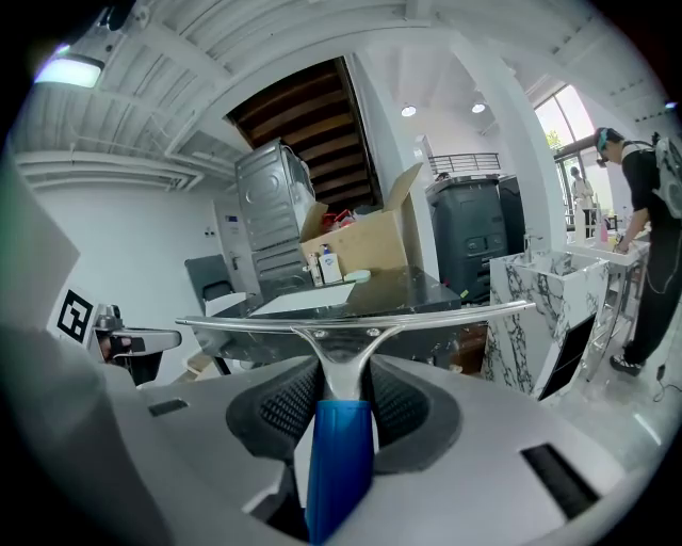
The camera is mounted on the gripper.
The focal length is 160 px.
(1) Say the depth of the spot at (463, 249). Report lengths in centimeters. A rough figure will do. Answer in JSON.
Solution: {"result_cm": 101}
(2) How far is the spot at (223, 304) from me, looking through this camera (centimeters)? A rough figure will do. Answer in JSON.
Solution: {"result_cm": 111}
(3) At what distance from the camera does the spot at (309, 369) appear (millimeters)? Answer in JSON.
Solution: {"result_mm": 91}
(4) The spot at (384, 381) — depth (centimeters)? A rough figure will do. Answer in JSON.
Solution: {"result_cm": 8}
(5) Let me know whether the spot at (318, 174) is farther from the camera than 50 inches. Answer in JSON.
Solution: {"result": true}
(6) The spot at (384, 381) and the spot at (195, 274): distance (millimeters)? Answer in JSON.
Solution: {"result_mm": 2634}
